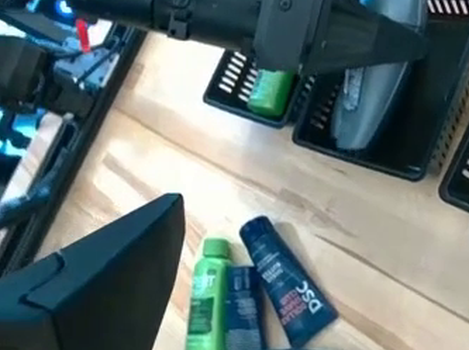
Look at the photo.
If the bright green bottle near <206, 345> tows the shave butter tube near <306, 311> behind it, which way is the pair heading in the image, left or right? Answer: Left.
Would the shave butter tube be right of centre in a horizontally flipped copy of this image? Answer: No.
